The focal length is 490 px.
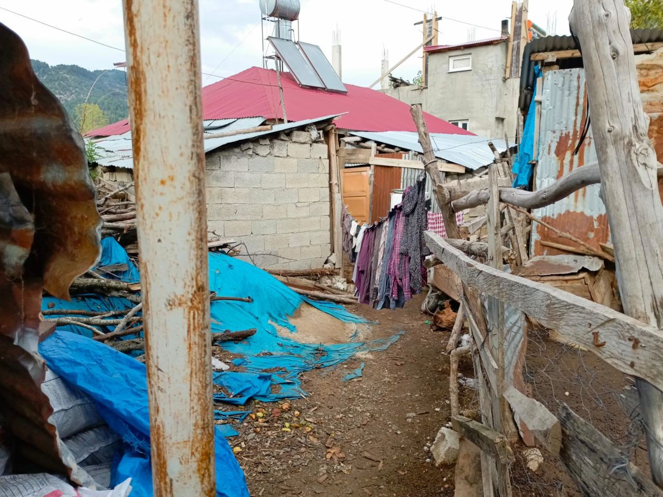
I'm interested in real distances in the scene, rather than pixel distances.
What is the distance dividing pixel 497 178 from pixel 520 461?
67.9 inches

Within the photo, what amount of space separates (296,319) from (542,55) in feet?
15.3

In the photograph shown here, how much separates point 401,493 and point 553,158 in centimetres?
445

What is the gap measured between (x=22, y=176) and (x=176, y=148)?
17.9 inches

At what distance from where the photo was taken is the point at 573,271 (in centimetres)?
567

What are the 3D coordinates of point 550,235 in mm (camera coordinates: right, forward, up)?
(2721, 6066, 164)

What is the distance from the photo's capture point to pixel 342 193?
1260 centimetres

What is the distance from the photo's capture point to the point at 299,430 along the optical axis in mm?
4188

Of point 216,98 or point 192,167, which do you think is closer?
point 192,167

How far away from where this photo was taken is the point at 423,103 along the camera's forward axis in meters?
21.6

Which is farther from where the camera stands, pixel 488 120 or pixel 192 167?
pixel 488 120

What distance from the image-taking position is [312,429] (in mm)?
4223

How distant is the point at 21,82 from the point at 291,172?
7.70m

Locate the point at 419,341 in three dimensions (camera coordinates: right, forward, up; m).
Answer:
(1.18, 6.57, -1.26)

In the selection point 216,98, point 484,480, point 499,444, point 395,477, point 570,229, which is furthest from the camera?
point 216,98

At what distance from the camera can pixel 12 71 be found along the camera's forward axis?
106cm

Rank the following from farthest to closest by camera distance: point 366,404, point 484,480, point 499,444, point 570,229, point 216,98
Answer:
point 216,98 > point 570,229 > point 366,404 > point 484,480 > point 499,444

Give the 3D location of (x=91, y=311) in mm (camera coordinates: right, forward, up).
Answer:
(-2426, 4941, -637)

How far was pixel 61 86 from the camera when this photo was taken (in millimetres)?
20547

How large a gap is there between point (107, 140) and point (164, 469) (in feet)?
46.5

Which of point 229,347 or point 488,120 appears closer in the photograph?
point 229,347

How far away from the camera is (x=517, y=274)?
559 centimetres

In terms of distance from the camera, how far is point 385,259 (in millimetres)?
6609
